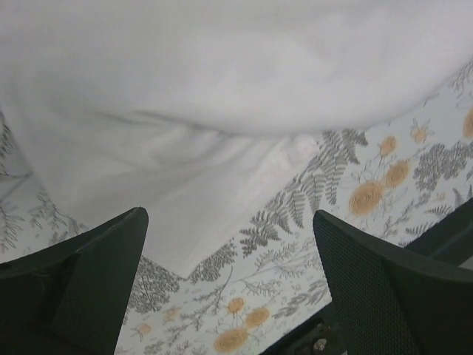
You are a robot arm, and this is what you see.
The forward distance from the fingertips along the tool axis to the floral fabric sheet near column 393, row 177 is 11 centimetres.
From the end effector fingertips to the white cloth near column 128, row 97 it is 10 centimetres.
The TCP must translate sideways to align with the floral fabric sheet, by 17 centimetres to the right.
